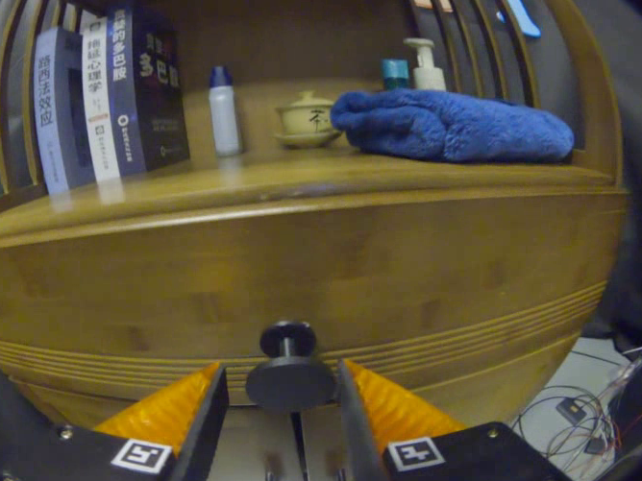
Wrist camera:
What distance is the surface at column 366, row 421 from the camera at? Roughly is fine. Tell me briefly.
Answer: It's roughly 9 cm from the lens.
How far from the camera would you say the surface at column 147, row 168 is? Roughly is fine. Tell me briefly.
Answer: The surface at column 147, row 168 sits about 30 cm away.
How far away does the surface at column 99, row 296 sit from the point where this was shot? Roughly is fine. Tell me briefly.
Answer: It's about 13 cm away.
Hey, which is nearer the camera, the surface at column 219, row 266 or the surface at column 351, row 135? Tell me briefly.
Answer: the surface at column 219, row 266
Okay, the surface at column 269, row 124 versus the surface at column 421, row 276: which one's closer to the camera? Tell me briefly.
Answer: Pretty sure it's the surface at column 421, row 276.
How far is the surface at column 351, row 135 located from the surface at column 421, row 276? Roughly is fine. Tell me briefly.
Answer: About 17 cm.
